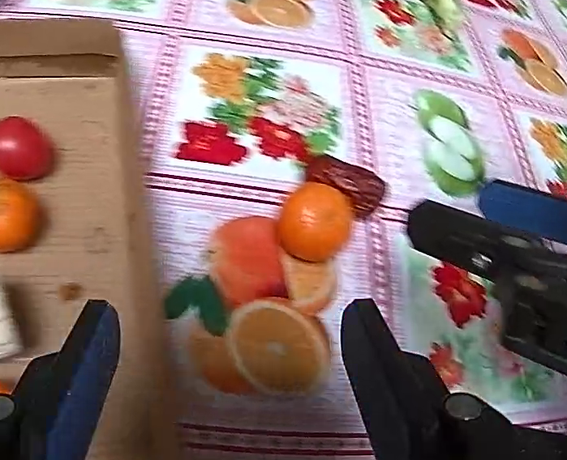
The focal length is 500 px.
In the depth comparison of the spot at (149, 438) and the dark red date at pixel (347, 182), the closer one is the spot at (149, 438).
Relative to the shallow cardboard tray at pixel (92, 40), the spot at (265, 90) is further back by 5.2 centimeters.
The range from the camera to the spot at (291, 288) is 23.4 centimeters.
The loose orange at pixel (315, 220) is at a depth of 22.4 centimeters.
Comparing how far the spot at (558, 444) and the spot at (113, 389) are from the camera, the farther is the spot at (113, 389).
